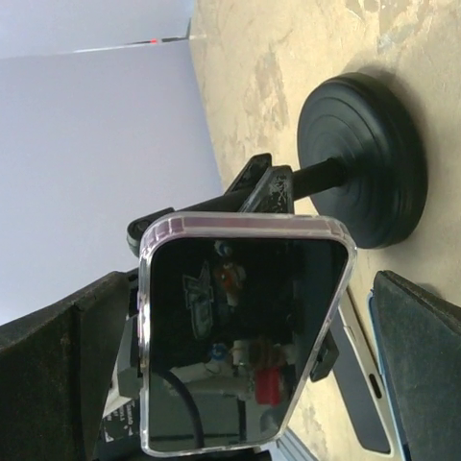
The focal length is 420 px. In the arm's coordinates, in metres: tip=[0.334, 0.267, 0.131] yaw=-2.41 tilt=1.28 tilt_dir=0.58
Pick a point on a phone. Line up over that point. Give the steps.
Phone: at (239, 332)
Spot straight below the gripper: (251, 279)
Error right in the image ≈ 0.005 m, after correcting for the viewing angle (in raw pixels, the point is left of the landing spot)
Error up in the image ≈ -0.022 m
Image right, in the arm's axes = (cos(yaw), sin(yaw)) = (cos(-2.41), sin(-2.41)) = (-0.744, -0.668)
Image up, in the arm's axes = (-sin(yaw), cos(yaw)) = (0.668, -0.744)
Move = error right × image right + error up × image up = 0.005 × (-0.744, -0.668) + (-0.022) × (0.668, -0.744) = (-0.018, 0.013) m
Target = tip + move = (0.334, 0.267) + (-0.018, 0.013) = (0.316, 0.280) m
Length of the move = √((-0.018)² + 0.013²) = 0.022 m
Already lined up (within 0.02 m)? 0.022 ≥ 0.02, so no
